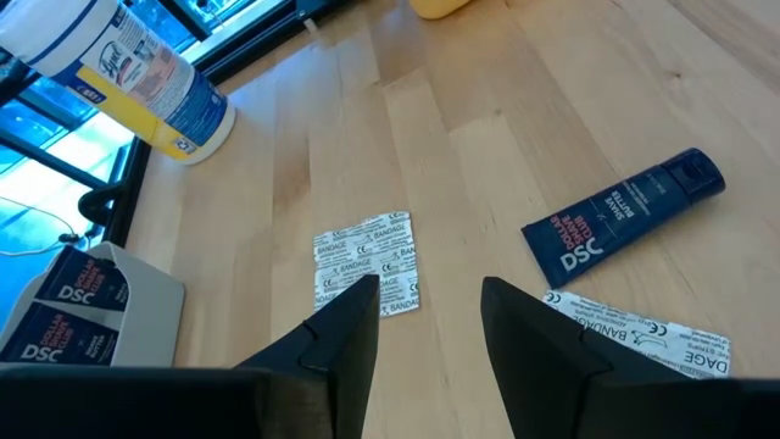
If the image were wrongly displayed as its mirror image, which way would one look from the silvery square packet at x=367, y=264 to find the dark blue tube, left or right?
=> left
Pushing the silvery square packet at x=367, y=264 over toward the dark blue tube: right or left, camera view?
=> right
